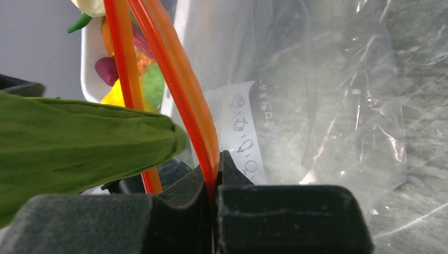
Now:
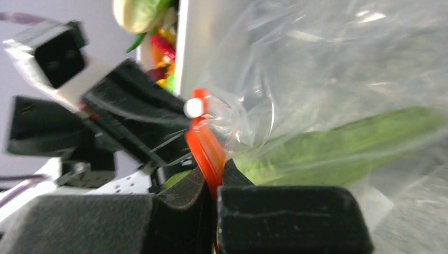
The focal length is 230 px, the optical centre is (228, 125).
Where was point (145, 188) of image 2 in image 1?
hidden
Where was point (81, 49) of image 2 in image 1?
moved
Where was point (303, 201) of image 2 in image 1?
on the gripper
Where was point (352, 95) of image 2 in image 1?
[379, 109]
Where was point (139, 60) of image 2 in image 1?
[85, 43]
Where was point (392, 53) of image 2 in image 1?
[432, 69]
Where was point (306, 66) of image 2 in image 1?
[321, 73]
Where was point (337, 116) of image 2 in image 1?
[359, 130]
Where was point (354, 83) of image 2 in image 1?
[382, 97]
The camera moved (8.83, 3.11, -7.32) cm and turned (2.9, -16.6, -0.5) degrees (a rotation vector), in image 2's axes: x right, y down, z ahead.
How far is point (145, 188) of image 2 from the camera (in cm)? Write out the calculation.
In image 1: hidden, so can't triangulate
Depth by eye ≈ 46.9 cm
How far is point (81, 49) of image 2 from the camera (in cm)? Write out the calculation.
In image 1: it moved, so can't triangulate
Depth by eye ≈ 20.1 cm
